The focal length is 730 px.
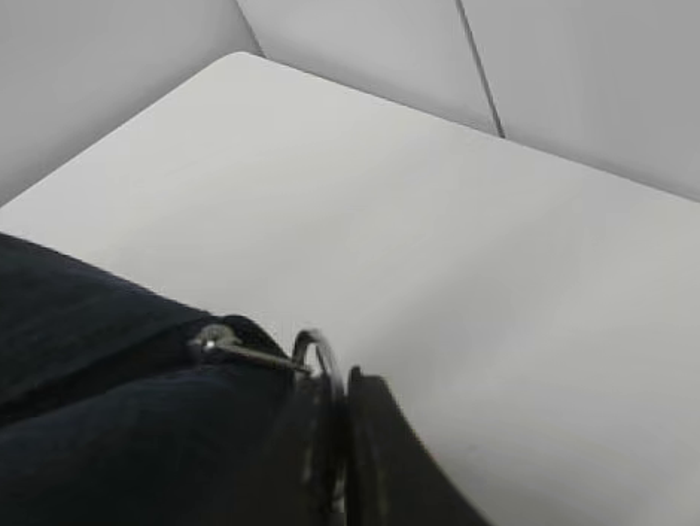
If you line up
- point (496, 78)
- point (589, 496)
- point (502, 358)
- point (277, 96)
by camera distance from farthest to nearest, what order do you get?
point (277, 96) → point (496, 78) → point (502, 358) → point (589, 496)

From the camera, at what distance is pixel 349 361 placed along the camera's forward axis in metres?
0.335

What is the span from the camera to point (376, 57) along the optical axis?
519 millimetres

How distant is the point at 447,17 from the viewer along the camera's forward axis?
1.317 ft

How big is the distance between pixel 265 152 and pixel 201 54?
0.875 feet

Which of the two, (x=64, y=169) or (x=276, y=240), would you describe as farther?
(x=64, y=169)

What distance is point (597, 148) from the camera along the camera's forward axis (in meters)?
0.363

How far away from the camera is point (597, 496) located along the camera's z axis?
236 mm

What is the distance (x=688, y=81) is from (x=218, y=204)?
1.047 ft

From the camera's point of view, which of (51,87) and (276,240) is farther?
(51,87)

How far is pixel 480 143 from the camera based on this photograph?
0.425 meters

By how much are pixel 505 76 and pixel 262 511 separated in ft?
1.146

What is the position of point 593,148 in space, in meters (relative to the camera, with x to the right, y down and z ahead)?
(0.121, -0.057, 0.367)

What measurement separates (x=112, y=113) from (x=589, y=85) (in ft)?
1.759

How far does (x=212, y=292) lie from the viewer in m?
0.432

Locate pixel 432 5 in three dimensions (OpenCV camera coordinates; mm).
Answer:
(45, -142, 406)

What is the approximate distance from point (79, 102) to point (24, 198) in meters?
0.109

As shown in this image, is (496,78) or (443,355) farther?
(496,78)

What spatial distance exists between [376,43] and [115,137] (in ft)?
1.062

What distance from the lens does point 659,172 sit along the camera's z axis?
337 millimetres

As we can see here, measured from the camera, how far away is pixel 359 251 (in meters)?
0.399

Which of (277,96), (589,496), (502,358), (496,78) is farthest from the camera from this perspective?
(277,96)

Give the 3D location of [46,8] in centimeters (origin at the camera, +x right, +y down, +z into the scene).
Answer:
(-27.6, -23.2, 67.2)
